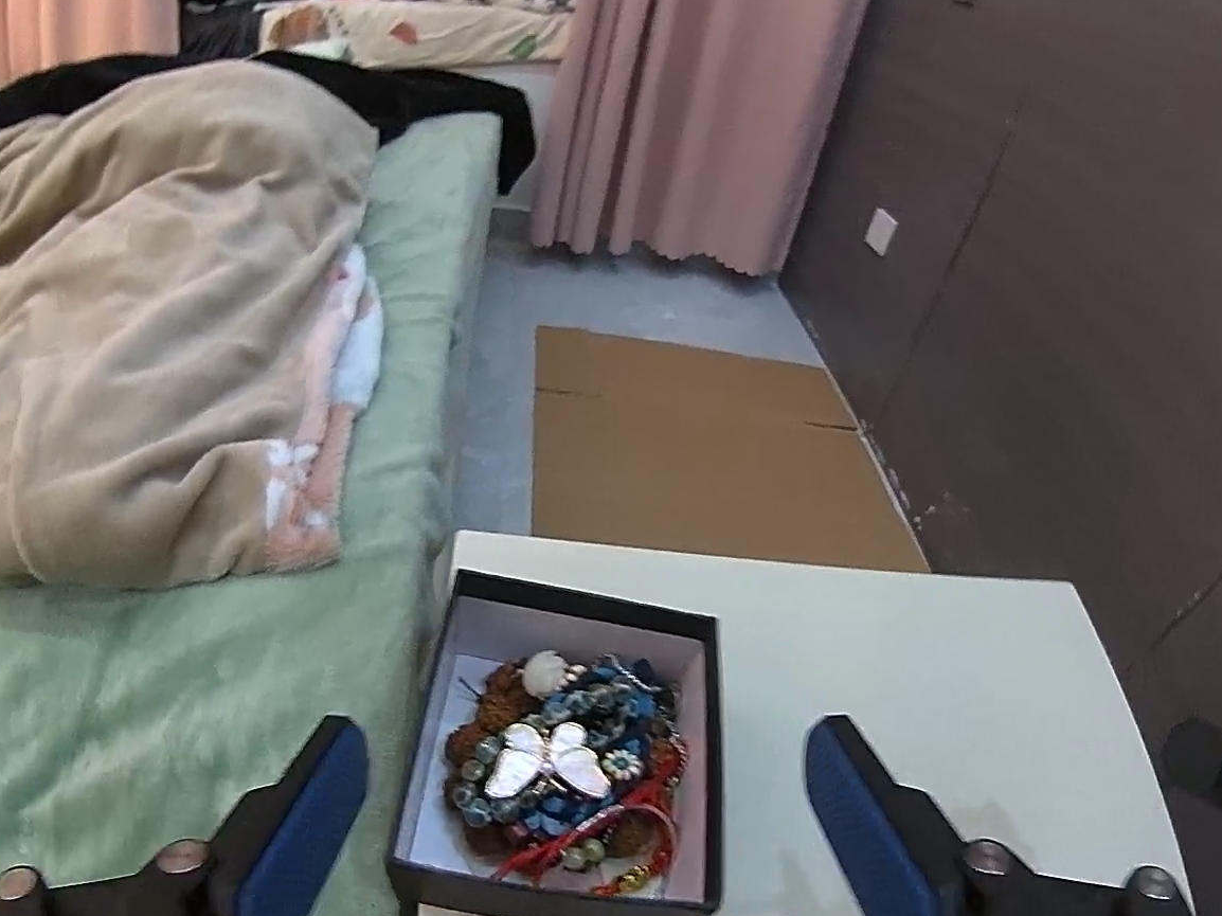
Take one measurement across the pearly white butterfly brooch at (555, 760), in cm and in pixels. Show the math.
Real size ≈ 3.6 cm
Endpoints: (496, 760), (598, 760)
Size in pixels = 598 - 496 = 102 px
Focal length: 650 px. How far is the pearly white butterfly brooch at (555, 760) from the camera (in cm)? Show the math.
Distance from the camera = focal length * real size / size in pixels = 650 * 3.6 / 102 = 22.9 cm
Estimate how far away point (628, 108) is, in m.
1.264
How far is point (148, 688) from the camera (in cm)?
24.4
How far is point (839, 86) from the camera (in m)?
1.218
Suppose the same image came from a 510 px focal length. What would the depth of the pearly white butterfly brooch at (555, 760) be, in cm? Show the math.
Distance from the camera = focal length * real size / size in pixels = 510 * 3.6 / 102 = 18.0 cm
